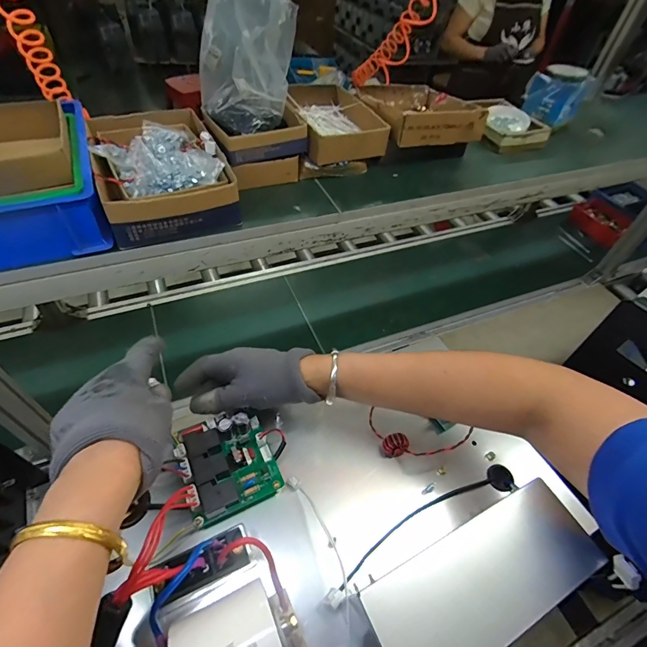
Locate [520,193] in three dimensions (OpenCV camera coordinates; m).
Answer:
(0.399, -0.264, 0.762)

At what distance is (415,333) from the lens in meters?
1.00

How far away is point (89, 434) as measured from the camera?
0.25 meters

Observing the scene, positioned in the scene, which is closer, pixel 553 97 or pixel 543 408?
pixel 543 408

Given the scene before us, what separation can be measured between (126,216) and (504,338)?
910 millimetres

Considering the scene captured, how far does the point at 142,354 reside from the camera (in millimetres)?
326

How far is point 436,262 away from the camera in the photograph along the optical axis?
1292 millimetres

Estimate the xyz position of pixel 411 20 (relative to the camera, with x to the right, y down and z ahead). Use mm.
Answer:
(315, -1085, 1347)

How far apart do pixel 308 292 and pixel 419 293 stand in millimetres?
436

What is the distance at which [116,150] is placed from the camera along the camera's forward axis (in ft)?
1.84

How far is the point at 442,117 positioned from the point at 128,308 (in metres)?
0.83

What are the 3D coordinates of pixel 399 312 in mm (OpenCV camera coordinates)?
(268, -37, 1325)

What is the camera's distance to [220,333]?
94.6 centimetres

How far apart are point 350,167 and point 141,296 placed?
67.7 centimetres

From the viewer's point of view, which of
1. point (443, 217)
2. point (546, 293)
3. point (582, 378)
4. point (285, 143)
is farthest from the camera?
point (546, 293)

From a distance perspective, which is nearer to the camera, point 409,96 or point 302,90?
point 302,90

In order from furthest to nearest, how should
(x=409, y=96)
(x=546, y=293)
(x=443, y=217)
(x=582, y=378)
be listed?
1. (x=546, y=293)
2. (x=409, y=96)
3. (x=443, y=217)
4. (x=582, y=378)

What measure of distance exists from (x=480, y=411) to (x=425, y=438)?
0.13 metres

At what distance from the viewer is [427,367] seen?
1.173 ft

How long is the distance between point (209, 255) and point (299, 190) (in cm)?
19.5

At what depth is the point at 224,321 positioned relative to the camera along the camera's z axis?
103.0cm

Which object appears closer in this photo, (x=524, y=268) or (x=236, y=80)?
(x=236, y=80)

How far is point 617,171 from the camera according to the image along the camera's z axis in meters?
0.94
